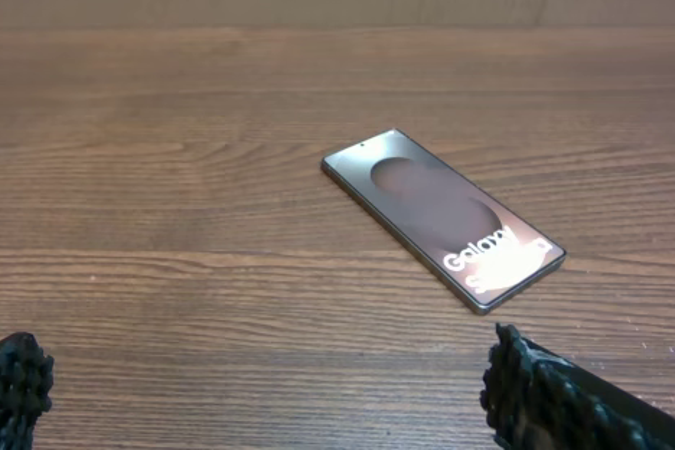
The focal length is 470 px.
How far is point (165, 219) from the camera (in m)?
0.336
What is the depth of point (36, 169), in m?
0.383
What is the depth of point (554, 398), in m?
0.075
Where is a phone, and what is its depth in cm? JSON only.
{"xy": [478, 245], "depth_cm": 29.9}
